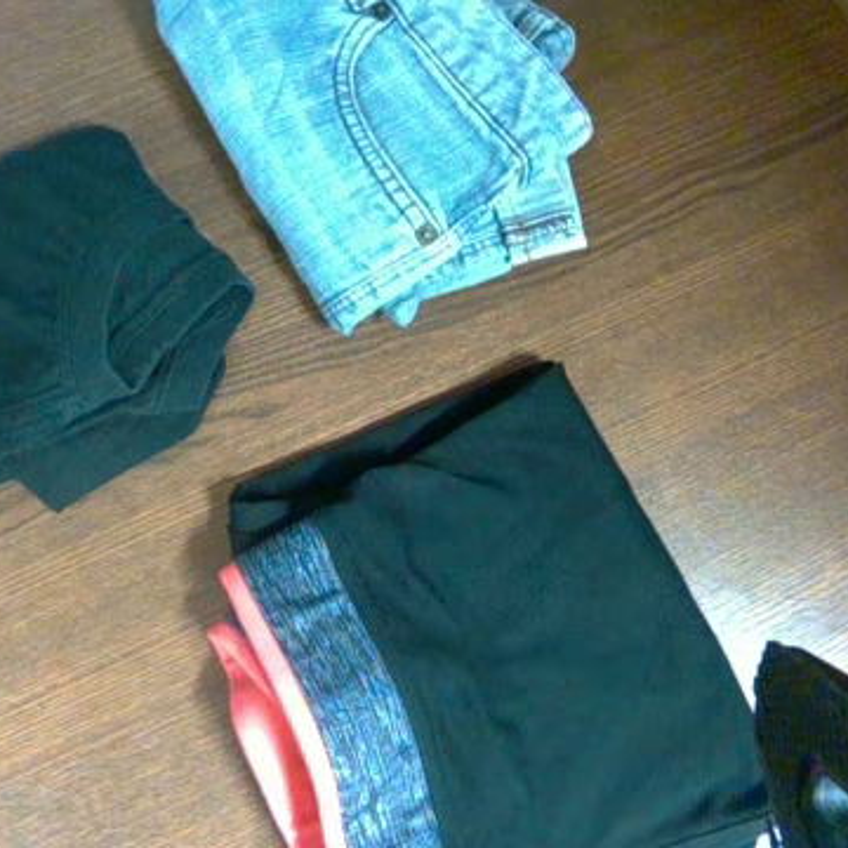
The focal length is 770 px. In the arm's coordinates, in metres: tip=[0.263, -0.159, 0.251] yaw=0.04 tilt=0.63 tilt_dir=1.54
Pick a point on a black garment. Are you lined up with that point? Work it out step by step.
Black garment: pixel (43, 297)
Going straight down, the gripper lands at: (305, 612)
Error right in the picture ≈ -0.118 m
Error up in the picture ≈ 0.134 m
Picture right, in the arm's axes = (cos(yaw), sin(yaw)) = (cos(0.04), sin(0.04)) = (0.999, 0.040)
Picture up, in the arm's axes = (-sin(yaw), cos(yaw)) = (-0.040, 0.999)
Move = error right × picture right + error up × picture up = -0.118 × (0.999, 0.040) + 0.134 × (-0.040, 0.999) = (-0.123, 0.129) m
Goal = tip + move = (0.263, -0.159) + (-0.123, 0.129) = (0.140, -0.030) m
Distance to move = √((-0.123)² + 0.129²) = 0.178 m
Lined up (within 0.02 m)? 0.178 ≥ 0.02, so no
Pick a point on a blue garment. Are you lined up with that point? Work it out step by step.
Blue garment: pixel (399, 116)
Going straight down, the gripper lands at: (305, 612)
Error right in the picture ≈ 0.039 m
Error up in the picture ≈ 0.222 m
Picture right, in the arm's axes = (cos(yaw), sin(yaw)) = (cos(0.04), sin(0.04)) = (0.999, 0.040)
Picture up, in the arm's axes = (-sin(yaw), cos(yaw)) = (-0.040, 0.999)
Move = error right × picture right + error up × picture up = 0.039 × (0.999, 0.040) + 0.222 × (-0.040, 0.999) = (0.030, 0.223) m
Goal = tip + move = (0.263, -0.159) + (0.030, 0.223) = (0.293, 0.064) m
Distance to move = √(0.030² + 0.223²) = 0.225 m
Lined up (within 0.02 m)? 0.225 ≥ 0.02, so no
